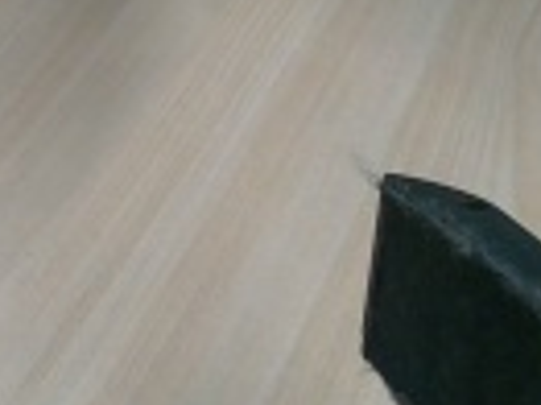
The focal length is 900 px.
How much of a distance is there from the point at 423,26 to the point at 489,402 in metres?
0.191

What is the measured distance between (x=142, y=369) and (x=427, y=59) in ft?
0.404

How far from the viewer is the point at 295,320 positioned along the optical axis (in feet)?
0.648

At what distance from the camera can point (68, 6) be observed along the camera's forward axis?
0.247 meters

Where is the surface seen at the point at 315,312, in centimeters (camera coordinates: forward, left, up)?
(20.0, -0.9, -2.4)

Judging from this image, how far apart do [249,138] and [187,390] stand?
0.071 metres

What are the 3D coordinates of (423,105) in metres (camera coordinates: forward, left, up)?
(0.245, -0.038, 0.025)

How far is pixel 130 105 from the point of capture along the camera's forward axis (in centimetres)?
22.7

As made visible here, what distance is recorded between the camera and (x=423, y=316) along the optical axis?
0.098 meters

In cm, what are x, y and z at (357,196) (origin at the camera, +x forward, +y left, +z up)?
(22.2, -1.9, 0.2)

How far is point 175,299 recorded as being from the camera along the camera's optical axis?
195 millimetres

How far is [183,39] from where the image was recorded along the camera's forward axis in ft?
0.805

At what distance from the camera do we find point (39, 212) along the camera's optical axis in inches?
7.95

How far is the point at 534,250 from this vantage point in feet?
0.297

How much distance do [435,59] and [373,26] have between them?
0.063 ft

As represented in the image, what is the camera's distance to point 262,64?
0.245m

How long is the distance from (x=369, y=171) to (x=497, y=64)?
5.7 centimetres
